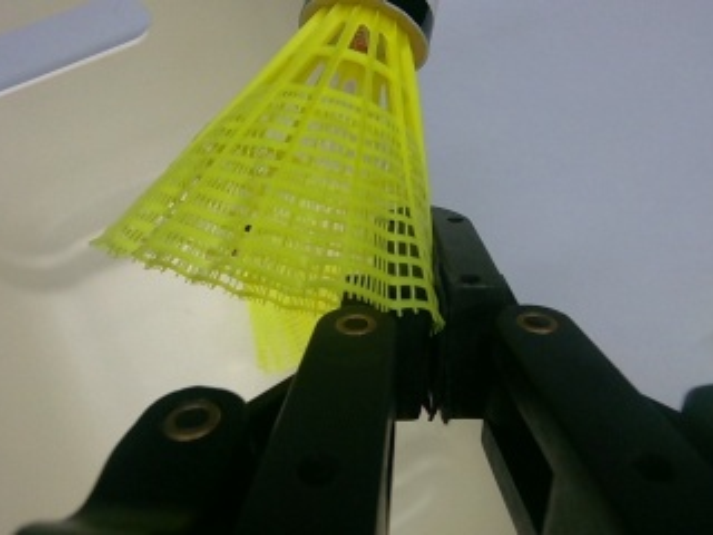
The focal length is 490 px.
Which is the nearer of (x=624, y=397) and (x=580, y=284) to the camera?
(x=624, y=397)

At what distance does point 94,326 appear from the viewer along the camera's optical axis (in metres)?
0.262

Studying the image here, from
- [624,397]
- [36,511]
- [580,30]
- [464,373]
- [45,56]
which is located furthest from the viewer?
[580,30]

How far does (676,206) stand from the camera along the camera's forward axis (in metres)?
0.274

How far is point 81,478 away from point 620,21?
15.87 inches

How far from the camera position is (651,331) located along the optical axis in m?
0.264

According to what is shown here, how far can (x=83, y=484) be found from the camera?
0.824ft

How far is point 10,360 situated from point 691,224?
38.4cm

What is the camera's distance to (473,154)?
280 millimetres

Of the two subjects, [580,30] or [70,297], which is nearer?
[70,297]

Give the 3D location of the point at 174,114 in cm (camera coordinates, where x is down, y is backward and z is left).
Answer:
(-8.6, -27.6, 10.1)

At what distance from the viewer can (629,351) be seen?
0.262 metres

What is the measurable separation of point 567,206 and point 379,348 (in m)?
0.239

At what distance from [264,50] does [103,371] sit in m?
0.200

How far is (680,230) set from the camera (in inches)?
10.70

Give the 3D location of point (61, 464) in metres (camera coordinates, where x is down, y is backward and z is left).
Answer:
(0.100, -0.252, 0.149)

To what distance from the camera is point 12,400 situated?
0.257 metres
